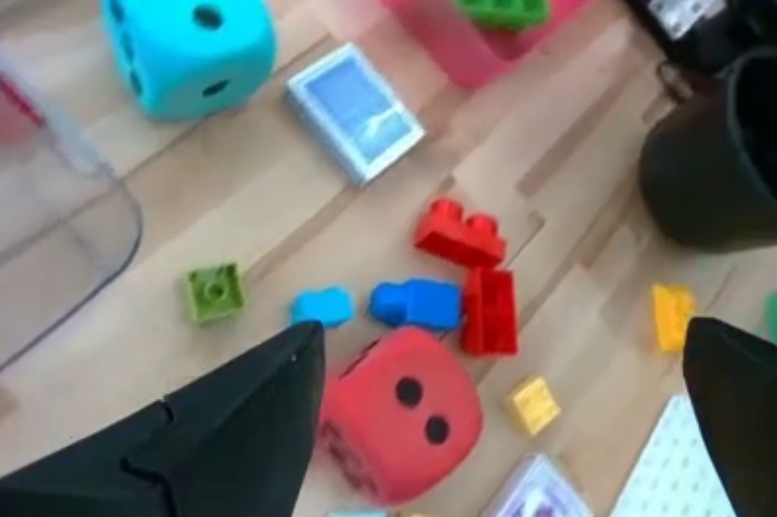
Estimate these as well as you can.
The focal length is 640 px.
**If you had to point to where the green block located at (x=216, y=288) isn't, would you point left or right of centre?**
right

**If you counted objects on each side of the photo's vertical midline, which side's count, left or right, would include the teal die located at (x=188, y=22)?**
left

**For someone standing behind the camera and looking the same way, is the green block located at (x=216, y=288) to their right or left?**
left

